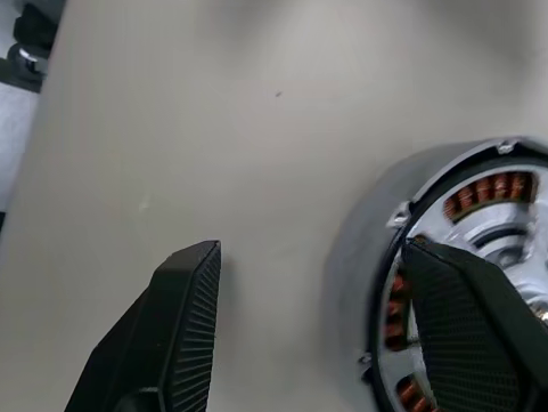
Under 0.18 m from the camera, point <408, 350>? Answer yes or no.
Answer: Yes
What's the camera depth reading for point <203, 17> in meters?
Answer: Roughly 0.115 m
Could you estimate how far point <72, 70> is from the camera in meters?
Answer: Roughly 0.107 m
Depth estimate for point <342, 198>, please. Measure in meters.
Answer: Roughly 0.122 m
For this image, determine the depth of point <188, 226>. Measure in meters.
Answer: Roughly 0.113 m
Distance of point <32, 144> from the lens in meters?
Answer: Roughly 0.105 m
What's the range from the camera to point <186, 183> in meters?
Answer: Roughly 0.114 m
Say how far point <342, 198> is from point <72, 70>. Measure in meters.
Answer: Roughly 0.075 m
